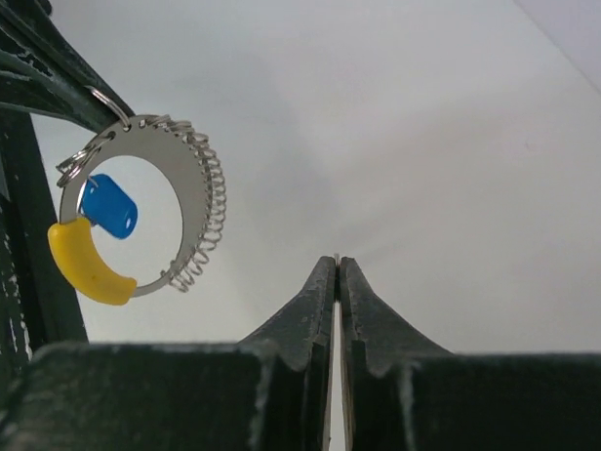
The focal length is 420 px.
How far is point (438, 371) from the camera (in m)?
0.033
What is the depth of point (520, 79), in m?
0.591
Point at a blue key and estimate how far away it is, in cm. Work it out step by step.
Pixel: (106, 205)
Endpoints: (92, 223), (123, 192)
Span in pixels = sqrt((123 - 92)**2 + (223 - 192)**2) = 44 px
True span ~ 1.9 cm
Depth = focal length * true span / span in pixels = 420 * 1.9 / 44 = 18.1 cm
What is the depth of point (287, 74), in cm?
52.3
